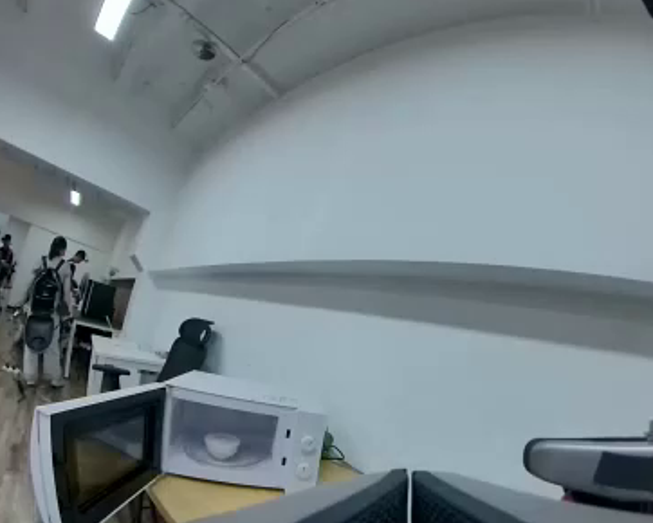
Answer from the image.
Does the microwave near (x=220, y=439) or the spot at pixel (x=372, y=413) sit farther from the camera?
The spot at pixel (x=372, y=413).
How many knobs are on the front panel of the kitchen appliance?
There are two knobs.
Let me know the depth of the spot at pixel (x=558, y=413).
0.471 m.
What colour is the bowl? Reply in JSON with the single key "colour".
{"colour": "white"}
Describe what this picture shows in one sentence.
An open microwave with a bowl inside sits on a wooden-topped surface beside a plain white wall, with desks, a black chair and people in the background on the left.
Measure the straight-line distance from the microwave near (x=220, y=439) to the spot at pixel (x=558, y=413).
0.986 m.
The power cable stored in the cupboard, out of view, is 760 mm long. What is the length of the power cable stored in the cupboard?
760 mm
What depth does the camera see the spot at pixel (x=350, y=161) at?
1.286 m.
